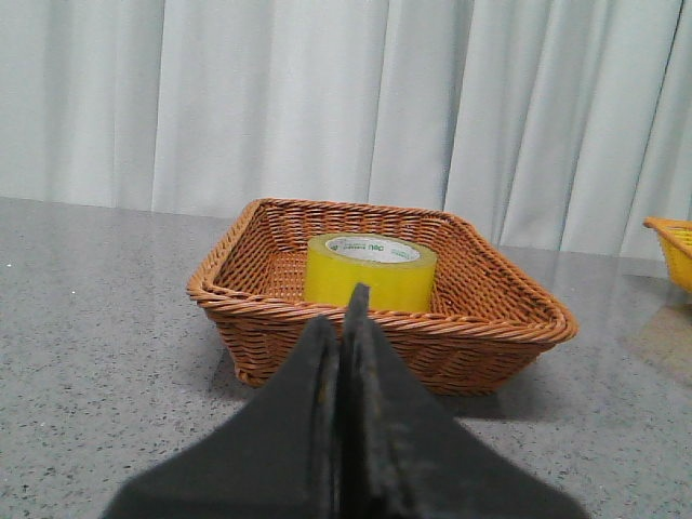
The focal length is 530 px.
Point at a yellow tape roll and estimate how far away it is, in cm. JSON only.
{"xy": [397, 267], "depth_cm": 40.8}
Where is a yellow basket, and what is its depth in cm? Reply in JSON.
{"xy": [674, 231], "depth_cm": 65.1}
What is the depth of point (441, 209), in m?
0.80
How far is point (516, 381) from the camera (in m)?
0.39
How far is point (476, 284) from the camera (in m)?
0.46
